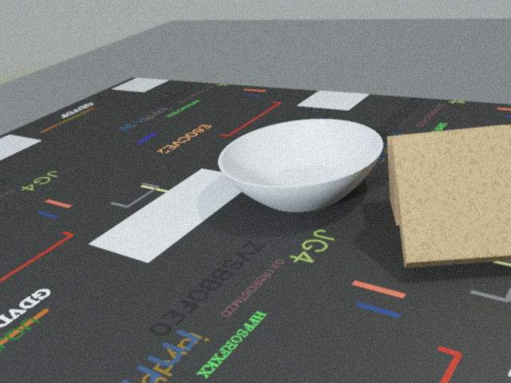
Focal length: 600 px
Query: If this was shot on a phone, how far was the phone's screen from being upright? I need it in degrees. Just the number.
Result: 27
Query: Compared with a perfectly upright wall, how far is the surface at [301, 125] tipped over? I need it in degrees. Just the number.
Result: 24
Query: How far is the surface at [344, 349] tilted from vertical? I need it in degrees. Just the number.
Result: 90
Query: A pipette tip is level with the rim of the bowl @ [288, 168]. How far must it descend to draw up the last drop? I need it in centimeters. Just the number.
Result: 3.8
